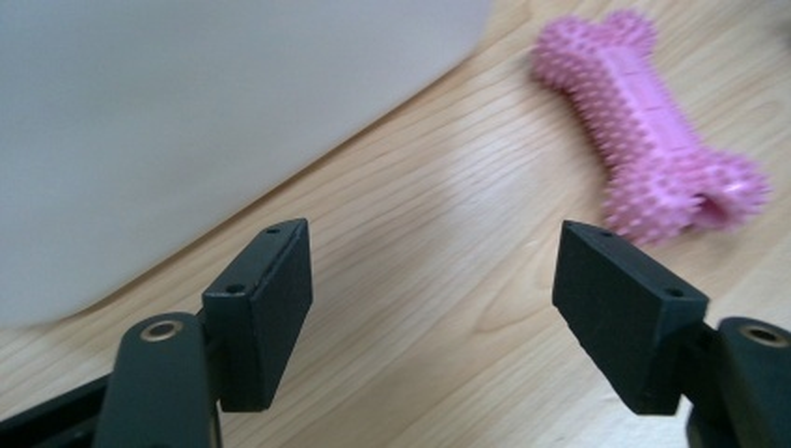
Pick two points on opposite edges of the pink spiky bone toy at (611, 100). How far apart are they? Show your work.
True size ~ 11.2 cm
Opposite edges: (554, 23), (704, 226)
Size in the image = sqrt((704 - 554)**2 + (226 - 23)**2) = 252 px
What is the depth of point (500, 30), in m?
0.227
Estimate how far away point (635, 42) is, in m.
0.184
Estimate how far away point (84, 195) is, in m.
0.109
